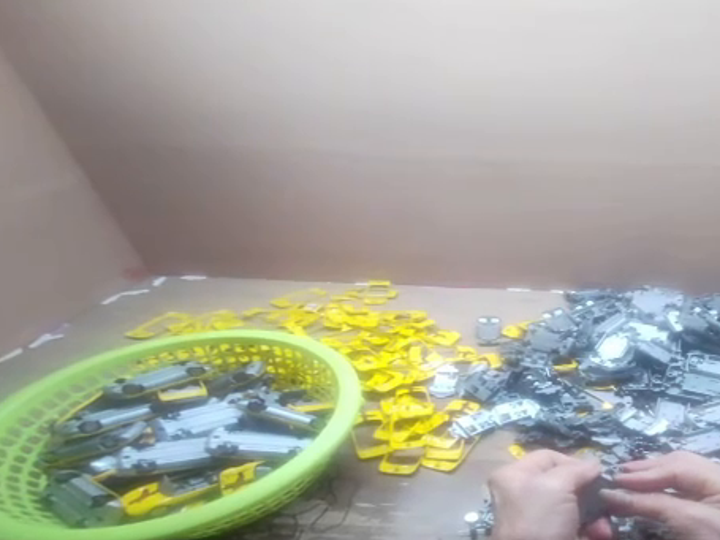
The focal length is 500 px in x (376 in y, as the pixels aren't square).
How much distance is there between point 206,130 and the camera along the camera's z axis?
2.316 feet

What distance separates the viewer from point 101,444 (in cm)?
36.6

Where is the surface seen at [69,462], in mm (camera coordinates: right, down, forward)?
(-181, 166, 366)

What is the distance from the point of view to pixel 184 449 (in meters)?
0.344

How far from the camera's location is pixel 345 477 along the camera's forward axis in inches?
14.13

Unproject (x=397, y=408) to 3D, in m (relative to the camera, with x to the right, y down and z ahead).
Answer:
(0.027, 0.152, 0.418)

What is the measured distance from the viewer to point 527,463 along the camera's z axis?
0.249 meters

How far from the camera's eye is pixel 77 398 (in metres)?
0.421

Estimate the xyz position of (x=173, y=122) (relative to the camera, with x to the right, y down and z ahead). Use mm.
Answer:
(-178, -195, 710)

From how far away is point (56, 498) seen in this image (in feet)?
1.108

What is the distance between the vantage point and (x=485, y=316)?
1.888ft

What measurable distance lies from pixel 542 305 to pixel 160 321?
0.436m

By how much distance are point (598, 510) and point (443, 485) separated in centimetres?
12.7

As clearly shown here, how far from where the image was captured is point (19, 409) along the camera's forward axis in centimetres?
39.4
